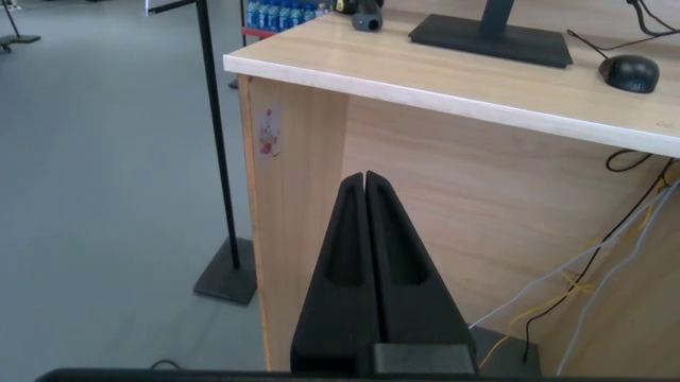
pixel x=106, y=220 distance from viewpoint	147.0 cm
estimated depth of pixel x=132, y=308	118.2 cm
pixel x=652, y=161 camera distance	71.9 cm
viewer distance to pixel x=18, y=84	231.2 cm
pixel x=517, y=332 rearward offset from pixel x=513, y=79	76.2 cm
